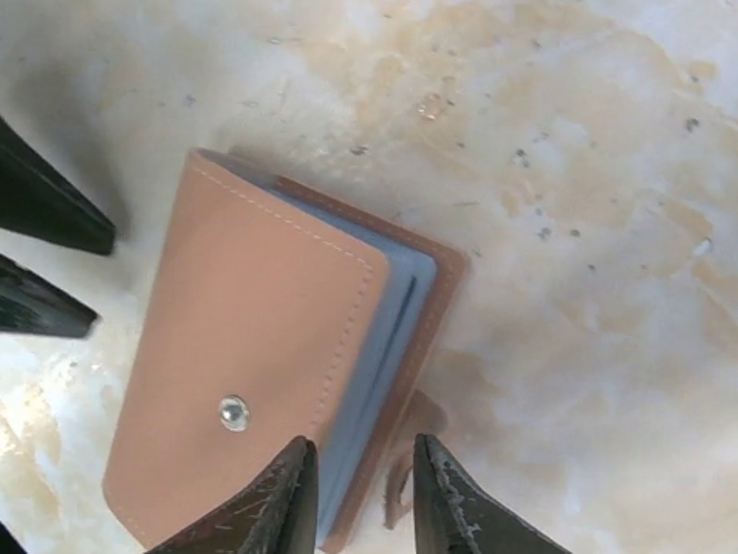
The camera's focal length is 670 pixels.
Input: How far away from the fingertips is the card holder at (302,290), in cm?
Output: Roughly 3.8 centimeters.
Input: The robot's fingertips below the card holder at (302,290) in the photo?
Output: Yes.
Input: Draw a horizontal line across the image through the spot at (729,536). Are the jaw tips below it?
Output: No.
